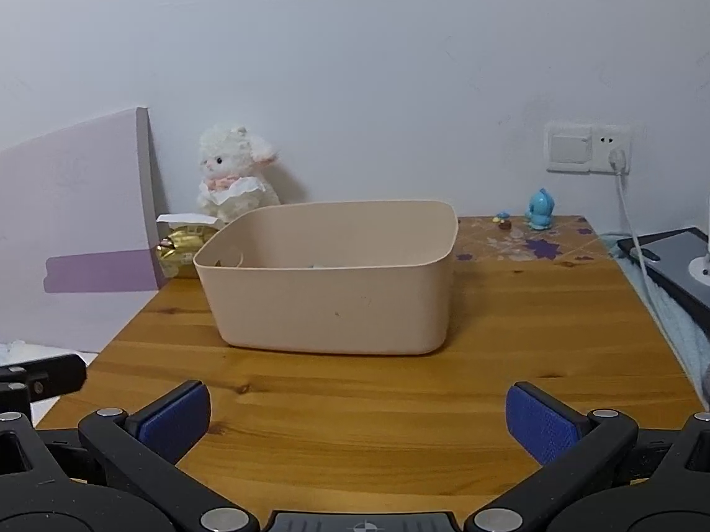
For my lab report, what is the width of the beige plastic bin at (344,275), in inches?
11 inches
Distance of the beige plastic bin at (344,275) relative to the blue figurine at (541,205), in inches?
18 inches
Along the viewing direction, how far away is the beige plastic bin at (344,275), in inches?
18 inches
